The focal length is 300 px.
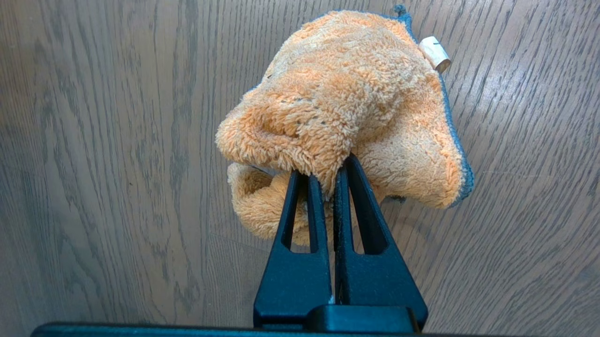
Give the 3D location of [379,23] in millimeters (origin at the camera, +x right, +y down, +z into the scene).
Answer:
(43, -80, 161)

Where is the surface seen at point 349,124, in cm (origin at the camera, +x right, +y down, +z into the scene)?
(1.8, -1.7, 11.0)

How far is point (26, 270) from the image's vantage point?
490mm

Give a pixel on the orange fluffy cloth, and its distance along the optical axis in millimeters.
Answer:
[356, 94], 113 millimeters

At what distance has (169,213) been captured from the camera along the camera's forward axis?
0.355 meters

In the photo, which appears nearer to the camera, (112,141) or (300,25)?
(300,25)

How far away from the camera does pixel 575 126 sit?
206mm

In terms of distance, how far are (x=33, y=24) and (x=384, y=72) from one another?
1.303ft

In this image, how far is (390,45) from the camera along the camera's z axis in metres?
0.139

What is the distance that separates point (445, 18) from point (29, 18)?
0.411 m

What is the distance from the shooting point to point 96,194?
0.383 metres

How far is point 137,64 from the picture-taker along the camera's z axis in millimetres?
301

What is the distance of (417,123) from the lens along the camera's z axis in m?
0.133

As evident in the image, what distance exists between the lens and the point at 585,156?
0.692 ft

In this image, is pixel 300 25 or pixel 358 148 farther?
pixel 300 25

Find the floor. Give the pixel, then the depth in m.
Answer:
[117, 164], 0.355 m

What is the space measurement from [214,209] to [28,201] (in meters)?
0.308

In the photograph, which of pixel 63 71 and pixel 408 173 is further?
pixel 63 71

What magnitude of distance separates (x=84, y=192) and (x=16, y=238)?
199mm
